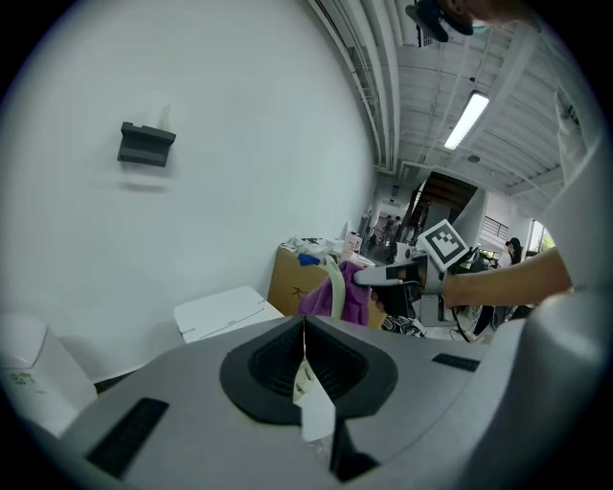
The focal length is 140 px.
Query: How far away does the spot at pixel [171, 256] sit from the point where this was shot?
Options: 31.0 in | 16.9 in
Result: 16.9 in
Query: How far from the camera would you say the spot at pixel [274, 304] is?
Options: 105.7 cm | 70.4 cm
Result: 105.7 cm
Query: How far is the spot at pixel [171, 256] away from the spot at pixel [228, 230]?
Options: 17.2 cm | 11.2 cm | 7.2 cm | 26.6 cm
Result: 26.6 cm
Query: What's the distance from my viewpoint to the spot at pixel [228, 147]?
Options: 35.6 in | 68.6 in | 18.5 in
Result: 18.5 in
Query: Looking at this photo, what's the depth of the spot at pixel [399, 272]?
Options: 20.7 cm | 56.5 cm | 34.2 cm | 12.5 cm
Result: 20.7 cm
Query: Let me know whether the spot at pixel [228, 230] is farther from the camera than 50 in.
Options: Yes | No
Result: No
